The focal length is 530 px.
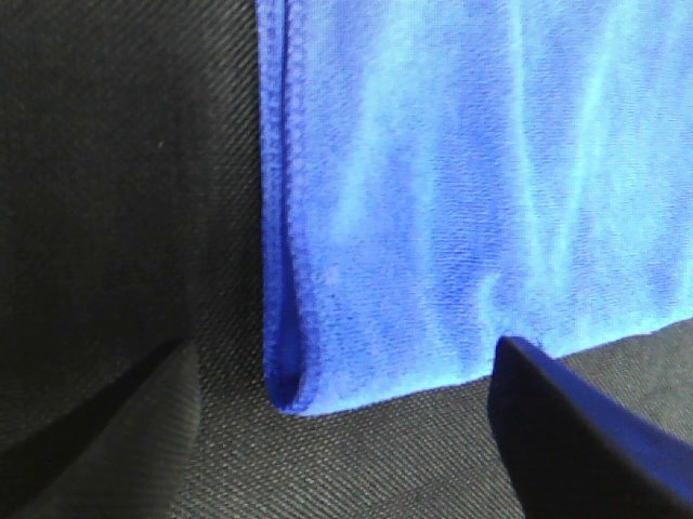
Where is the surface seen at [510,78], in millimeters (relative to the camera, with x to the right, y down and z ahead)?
(54, -52, 176)

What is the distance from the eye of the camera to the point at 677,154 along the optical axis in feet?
0.74

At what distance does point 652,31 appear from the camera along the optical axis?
0.691 feet

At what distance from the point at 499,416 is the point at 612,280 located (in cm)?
12.1

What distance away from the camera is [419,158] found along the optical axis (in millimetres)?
163

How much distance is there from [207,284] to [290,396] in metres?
0.04

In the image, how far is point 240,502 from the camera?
5.75 inches

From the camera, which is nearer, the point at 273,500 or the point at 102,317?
the point at 102,317

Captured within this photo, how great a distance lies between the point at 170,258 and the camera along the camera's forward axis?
13.1 centimetres

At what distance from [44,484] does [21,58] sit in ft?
0.29

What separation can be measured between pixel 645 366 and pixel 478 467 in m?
0.10

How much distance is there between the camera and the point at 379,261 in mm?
159

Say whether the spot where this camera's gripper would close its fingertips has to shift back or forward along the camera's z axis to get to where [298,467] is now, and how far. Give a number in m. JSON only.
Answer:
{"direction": "forward", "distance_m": 0.033}

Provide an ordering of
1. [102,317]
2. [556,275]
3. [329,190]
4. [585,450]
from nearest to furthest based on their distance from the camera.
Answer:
[585,450], [102,317], [329,190], [556,275]

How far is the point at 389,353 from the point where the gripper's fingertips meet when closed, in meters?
0.04

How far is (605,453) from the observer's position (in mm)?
75

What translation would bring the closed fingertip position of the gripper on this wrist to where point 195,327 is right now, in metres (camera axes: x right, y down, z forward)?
(-0.038, -0.009, 0.015)

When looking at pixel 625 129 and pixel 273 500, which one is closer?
pixel 273 500

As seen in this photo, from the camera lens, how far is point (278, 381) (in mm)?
144

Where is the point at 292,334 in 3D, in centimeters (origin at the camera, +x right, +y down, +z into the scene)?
(-1.4, 2.7, 14.4)

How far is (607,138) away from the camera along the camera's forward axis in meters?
0.20

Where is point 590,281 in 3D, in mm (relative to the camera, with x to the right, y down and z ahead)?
(94, 17, 205)

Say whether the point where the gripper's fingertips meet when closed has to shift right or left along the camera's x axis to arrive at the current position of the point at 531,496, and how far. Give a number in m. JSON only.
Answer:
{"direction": "right", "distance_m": 0.035}

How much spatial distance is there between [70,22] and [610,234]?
0.632 feet

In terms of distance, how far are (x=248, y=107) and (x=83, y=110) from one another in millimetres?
38

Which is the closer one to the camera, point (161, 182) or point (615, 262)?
point (161, 182)

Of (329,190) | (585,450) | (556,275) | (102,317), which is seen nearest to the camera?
(585,450)
